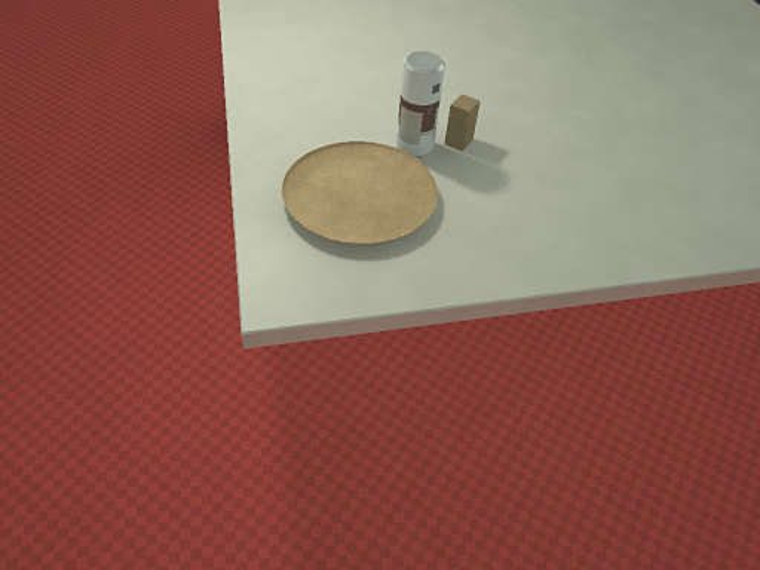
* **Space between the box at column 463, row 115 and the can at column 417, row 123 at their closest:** 2 centimeters
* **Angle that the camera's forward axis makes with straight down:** 41 deg
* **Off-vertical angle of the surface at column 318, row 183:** 90 deg
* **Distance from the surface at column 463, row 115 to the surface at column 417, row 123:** 7 centimeters
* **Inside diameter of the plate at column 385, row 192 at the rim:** 20 centimeters
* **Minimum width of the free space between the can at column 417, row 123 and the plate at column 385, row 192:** 1 centimeter
